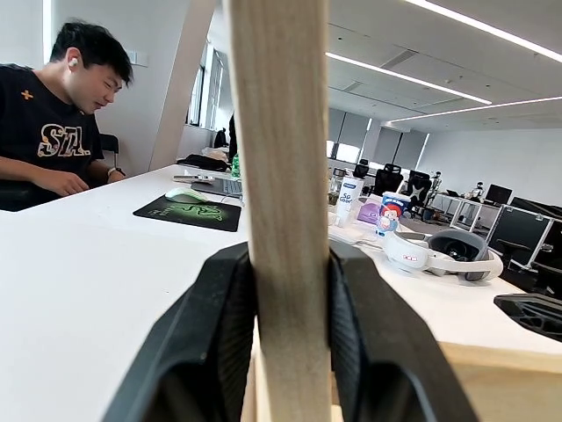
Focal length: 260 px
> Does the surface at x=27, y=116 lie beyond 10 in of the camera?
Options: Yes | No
Yes
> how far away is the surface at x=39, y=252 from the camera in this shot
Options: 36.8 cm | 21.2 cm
36.8 cm
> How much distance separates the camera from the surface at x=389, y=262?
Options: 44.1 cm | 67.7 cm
67.7 cm
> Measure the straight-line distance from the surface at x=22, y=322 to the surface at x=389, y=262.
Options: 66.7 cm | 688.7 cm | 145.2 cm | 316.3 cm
66.7 cm
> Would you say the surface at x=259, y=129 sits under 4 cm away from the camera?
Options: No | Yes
No
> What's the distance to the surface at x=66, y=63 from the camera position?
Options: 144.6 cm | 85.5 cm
85.5 cm
